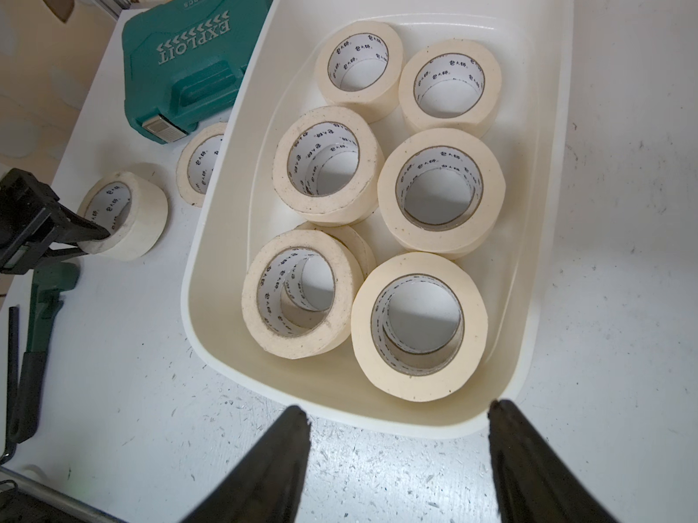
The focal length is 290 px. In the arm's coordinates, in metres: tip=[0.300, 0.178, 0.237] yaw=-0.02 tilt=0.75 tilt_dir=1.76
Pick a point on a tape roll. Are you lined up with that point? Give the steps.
Tape roll: pixel (359, 62)
Going straight down, the gripper lands at: (427, 375)
Gap right in the picture ≈ -0.090 m
Gap up in the picture ≈ 0.376 m
Picture right, in the arm's axes = (cos(yaw), sin(yaw)) = (cos(-0.02), sin(-0.02)) = (1.000, -0.020)
Picture up, in the arm's axes = (-sin(yaw), cos(yaw)) = (0.020, 1.000)
Move = gap right * picture right + gap up * picture up = -0.090 * (1.000, -0.020) + 0.376 * (0.020, 1.000) = (-0.082, 0.378) m
New position = tip + move = (0.300, 0.178) + (-0.082, 0.378) = (0.218, 0.556) m
Distance to move = sqrt((-0.082)^2 + 0.378^2) = 0.387 m
Lined up (within 0.02 m)? 0.387 >= 0.02, so no
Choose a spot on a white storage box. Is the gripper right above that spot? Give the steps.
White storage box: pixel (525, 31)
Going straight down, the gripper lands at: (427, 375)
Gap right in the picture ≈ 0.123 m
Gap up in the picture ≈ 0.363 m
Picture right, in the arm's axes = (cos(yaw), sin(yaw)) = (cos(-0.02), sin(-0.02)) = (1.000, -0.020)
Picture up, in the arm's axes = (-sin(yaw), cos(yaw)) = (0.020, 1.000)
Move = gap right * picture right + gap up * picture up = 0.123 * (1.000, -0.020) + 0.363 * (0.020, 1.000) = (0.130, 0.361) m
New position = tip + move = (0.300, 0.178) + (0.130, 0.361) = (0.430, 0.539) m
Distance to move = sqrt(0.130^2 + 0.361^2) = 0.384 m
Lined up (within 0.02 m)? 0.384 >= 0.02, so no
